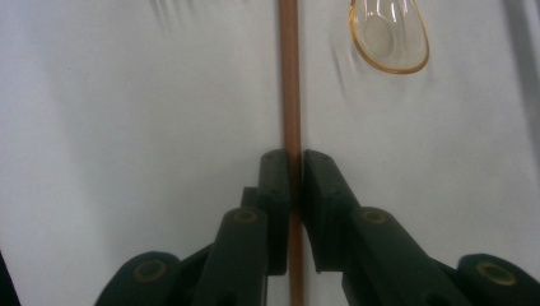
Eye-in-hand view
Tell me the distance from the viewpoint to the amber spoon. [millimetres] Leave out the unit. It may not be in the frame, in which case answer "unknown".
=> 105
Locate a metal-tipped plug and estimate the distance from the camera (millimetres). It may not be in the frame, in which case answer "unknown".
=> unknown
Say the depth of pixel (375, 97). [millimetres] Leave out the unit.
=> 107
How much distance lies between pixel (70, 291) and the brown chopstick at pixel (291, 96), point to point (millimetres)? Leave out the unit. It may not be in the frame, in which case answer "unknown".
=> 123
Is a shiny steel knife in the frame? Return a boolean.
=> False
